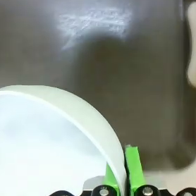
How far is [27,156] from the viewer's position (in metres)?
0.177

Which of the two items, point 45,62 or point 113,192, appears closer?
point 113,192

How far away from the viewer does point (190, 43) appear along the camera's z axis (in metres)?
0.244

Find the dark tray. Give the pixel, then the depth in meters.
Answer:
(69, 22), 0.253 meters

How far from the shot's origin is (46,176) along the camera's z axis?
0.181 meters

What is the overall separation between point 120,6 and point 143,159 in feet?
0.579

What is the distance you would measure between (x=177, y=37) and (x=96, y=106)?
116 millimetres

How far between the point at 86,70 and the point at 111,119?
6.4cm

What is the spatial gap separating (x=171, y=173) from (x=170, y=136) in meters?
0.061

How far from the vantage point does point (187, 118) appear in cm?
27.5

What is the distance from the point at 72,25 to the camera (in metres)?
0.254

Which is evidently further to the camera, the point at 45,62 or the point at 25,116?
the point at 45,62

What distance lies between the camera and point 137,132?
0.970 feet

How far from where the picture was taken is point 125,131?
0.297 m

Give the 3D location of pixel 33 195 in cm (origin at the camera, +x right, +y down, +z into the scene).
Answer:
(-5.0, 7.4, 18.3)

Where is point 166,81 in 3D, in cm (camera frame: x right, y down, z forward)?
(7.3, -1.7, 26.5)

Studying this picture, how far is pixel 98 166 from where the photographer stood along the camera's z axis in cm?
16.5

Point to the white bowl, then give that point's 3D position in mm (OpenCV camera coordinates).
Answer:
(36, 142), at (-42, 30, 171)

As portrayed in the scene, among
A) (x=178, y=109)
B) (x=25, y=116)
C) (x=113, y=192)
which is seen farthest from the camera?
(x=178, y=109)
